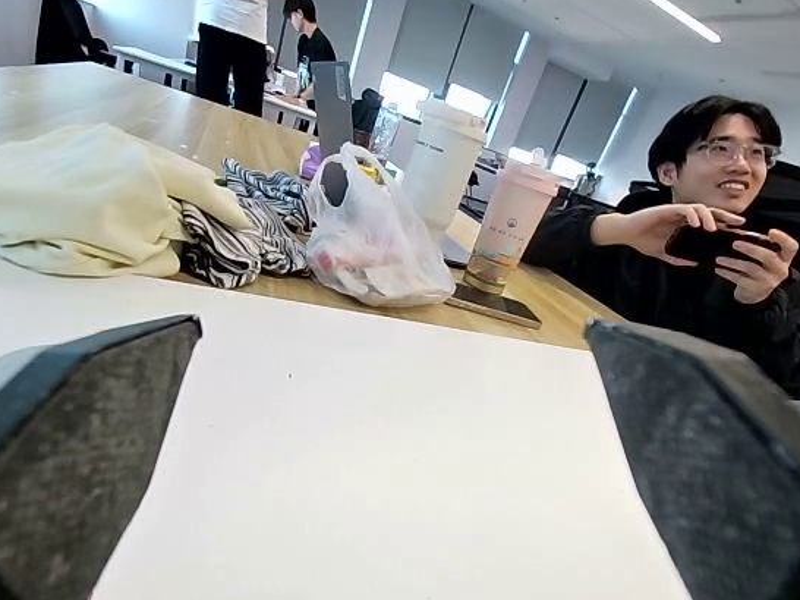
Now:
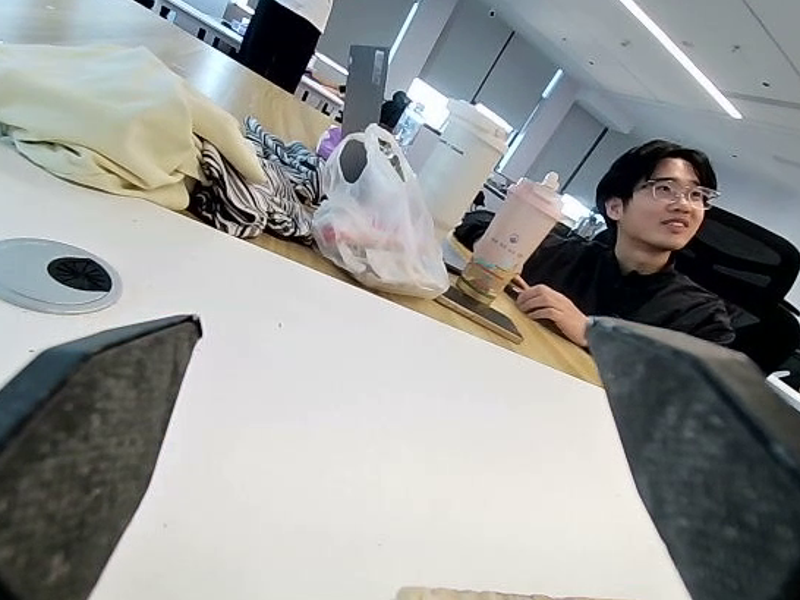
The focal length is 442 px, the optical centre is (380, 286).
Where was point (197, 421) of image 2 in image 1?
[220, 504]
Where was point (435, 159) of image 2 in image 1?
[417, 161]
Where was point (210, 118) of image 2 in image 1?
[182, 178]
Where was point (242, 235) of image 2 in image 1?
[239, 284]
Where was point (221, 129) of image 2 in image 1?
[196, 186]
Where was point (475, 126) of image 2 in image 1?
[449, 121]
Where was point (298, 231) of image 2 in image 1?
[294, 265]
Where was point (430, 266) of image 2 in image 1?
[431, 271]
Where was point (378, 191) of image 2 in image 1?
[365, 209]
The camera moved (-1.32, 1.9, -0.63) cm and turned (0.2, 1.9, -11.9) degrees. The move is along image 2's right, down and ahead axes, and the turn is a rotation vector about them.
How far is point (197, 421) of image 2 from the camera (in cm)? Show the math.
Same point in image 1: (220, 504)
Lens distortion: small
With the camera's turn undone = (220, 504) rotated by (-0.2, -1.9, 11.9) degrees = (160, 469)
Parallax in y = 469 − 421 = 48 px
Pixels from centre = 469 − 286 = 183 px
Depth = (focal length × move down − pixels from centre × move ahead) ÷ parallax = (442 × 1.9 − 183 × (-0.63)) ÷ 48 = (839.8 − (-115.29)) ÷ 48 = 955.09 ÷ 48 = 19.9 cm
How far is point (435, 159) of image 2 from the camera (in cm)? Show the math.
Same point in image 1: (417, 161)
Lens distortion: small
With the camera's turn undone = (417, 161) rotated by (-0.2, -1.9, 11.9) degrees = (427, 172)
Parallax in y = 172 − 159 = 13 px
Pixels from centre = 172 − 286 = -114 px
Depth = (focal length × move down − pixels from centre × move ahead) ÷ parallax = (442 × 1.9 − (-114) × (-0.63)) ÷ 13 = (839.8 − 71.82) ÷ 13 = 767.98 ÷ 13 = 59.1 cm
